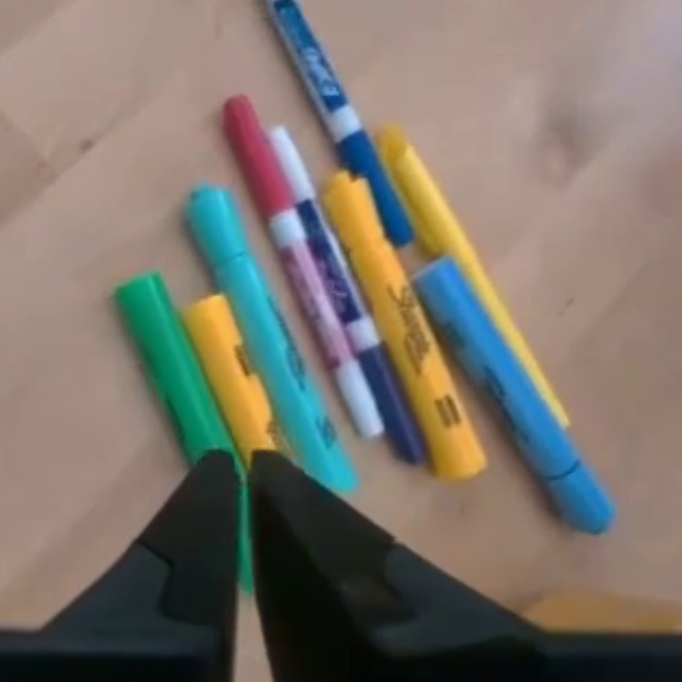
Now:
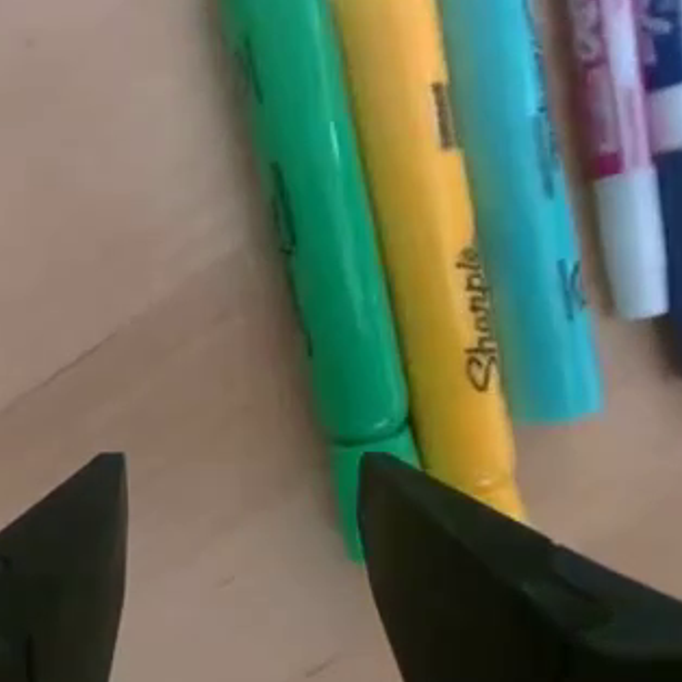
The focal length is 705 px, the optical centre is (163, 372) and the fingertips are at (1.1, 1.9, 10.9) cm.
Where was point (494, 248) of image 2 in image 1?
[283, 419]
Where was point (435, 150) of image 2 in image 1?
[241, 376]
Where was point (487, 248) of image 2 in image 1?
[280, 419]
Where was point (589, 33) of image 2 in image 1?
[310, 304]
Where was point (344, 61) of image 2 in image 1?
[191, 343]
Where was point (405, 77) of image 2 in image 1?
[221, 345]
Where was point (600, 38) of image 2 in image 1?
[314, 305]
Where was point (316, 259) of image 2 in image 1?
[194, 439]
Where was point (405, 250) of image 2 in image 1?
[240, 430]
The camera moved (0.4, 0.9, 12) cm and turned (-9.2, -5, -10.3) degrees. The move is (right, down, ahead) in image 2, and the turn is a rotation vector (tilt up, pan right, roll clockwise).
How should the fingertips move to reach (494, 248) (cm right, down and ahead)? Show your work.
Match in image 1: (283, 419)
Lens distortion: small
Without the rotation = (283, 419) rotated by (9.2, 5, 10.3) degrees = (347, 333)
Parallax in x = 347 - 494 = -147 px
Pixels from centre = 347 - 163 = 184 px
Depth = (focal length × move right - pixels from centre × move ahead) / parallax = (705 × 0.4 - 184 × 12) / (-147) = (282 - 2208) / (-147) = -1926 / (-147) = 13.1 cm
Right of the camera = (x - centre x) × depth / focal length = (494 - 163) × 13.1 / 705 = 6.2 cm
Down from the camera = (y - centre y) × depth / focal length = (248 - 372) × 13.1 / 705 = -2.3 cm
From the fingertips = (right, down, depth) - fingertips = (6.2, -2.3, 13.1) - (1.1, 1.9, 10.9) = (5.1, -4.2, 2.2) cm
Between the fingers? no
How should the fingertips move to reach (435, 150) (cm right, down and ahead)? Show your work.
Match in image 1: (241, 376)
Lens distortion: small
Without the rotation = (241, 376) rotated by (9.2, 5, 10.3) degrees = (313, 282)
Parallax in y = 282 - 150 = 132 px
Pixels from centre = 282 - 372 = -90 px
Depth = (focal length × move down - pixels from centre × move ahead) / parallax = (705 × 0.9 - (-90) × 12) / 132 = (634.5 - (-1080)) / 132 = 1714.5 / 132 = 13.0 cm
Right of the camera = (x - centre x) × depth / focal length = (435 - 163) × 13.0 / 705 = 5.0 cm
Down from the camera = (y - centre y) × depth / focal length = (150 - 372) × 13.0 / 705 = -4.1 cm
From the fingertips = (right, down, depth) - fingertips = (5.0, -4.1, 13.0) - (1.1, 1.9, 10.9) = (3.9, -6.0, 2.1) cm
Between the fingers? no
